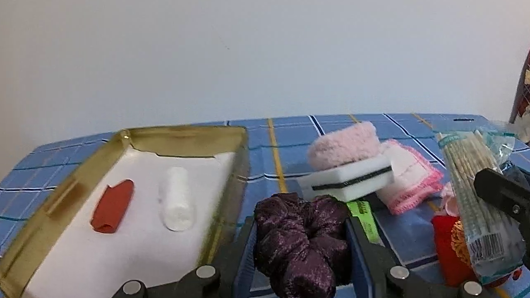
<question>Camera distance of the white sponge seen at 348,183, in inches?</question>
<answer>7.7</answer>
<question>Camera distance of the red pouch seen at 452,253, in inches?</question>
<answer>6.0</answer>
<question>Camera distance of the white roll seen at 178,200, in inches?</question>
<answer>7.4</answer>
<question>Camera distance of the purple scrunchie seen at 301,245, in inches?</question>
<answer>3.6</answer>
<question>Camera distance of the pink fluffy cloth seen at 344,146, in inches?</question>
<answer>8.2</answer>
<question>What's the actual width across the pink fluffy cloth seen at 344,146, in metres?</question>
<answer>0.030</answer>
